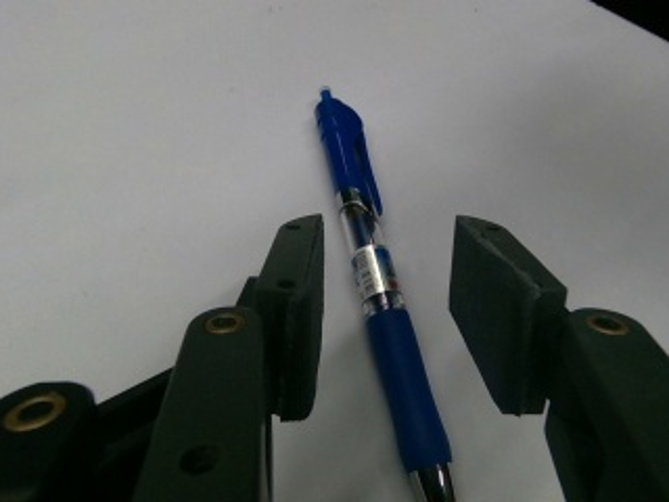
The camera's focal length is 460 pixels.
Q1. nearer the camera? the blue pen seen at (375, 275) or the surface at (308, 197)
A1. Going with the blue pen seen at (375, 275).

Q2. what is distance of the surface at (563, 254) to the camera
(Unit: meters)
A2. 0.149 meters.

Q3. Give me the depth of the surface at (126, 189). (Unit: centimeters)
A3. Close to 15.0 centimeters.

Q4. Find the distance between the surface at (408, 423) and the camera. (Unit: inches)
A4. Close to 4.4 inches.

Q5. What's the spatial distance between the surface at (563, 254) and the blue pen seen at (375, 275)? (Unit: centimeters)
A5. roughly 6.9 centimeters

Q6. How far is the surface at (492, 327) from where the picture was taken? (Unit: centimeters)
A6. Somewhere near 8.8 centimeters.

